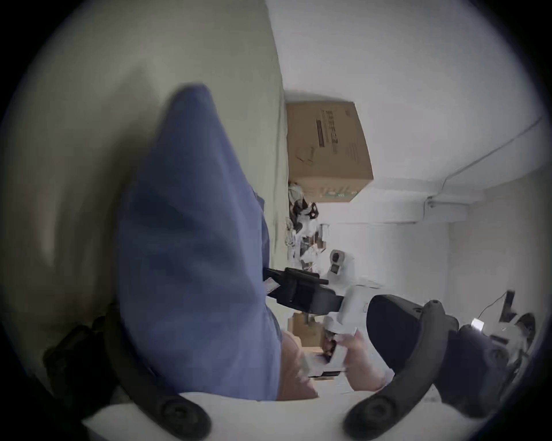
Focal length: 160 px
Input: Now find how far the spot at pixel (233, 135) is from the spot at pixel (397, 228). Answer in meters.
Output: 4.457 meters
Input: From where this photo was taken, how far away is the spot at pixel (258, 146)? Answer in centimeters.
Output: 25.5 centimeters
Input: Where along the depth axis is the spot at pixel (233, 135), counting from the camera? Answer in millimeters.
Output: 153 millimeters
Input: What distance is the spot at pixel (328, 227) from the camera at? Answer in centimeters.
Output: 355.2 centimeters
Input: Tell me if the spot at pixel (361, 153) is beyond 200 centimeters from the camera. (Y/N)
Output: N
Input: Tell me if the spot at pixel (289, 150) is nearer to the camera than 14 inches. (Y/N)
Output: N
